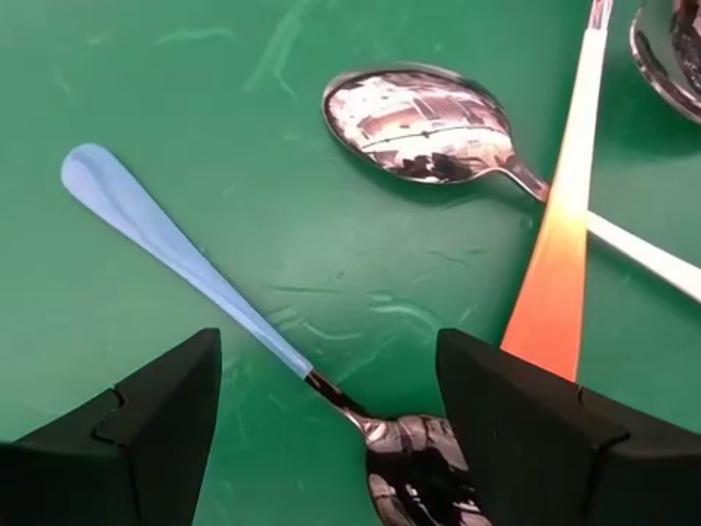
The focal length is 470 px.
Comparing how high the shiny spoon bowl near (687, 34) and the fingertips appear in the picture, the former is higher.
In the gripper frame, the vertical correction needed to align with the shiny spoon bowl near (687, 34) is 7 cm up.
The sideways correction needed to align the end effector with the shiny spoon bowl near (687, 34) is 8 cm to the right.
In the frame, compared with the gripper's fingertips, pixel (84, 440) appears lower.
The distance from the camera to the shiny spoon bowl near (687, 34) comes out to 11 cm.
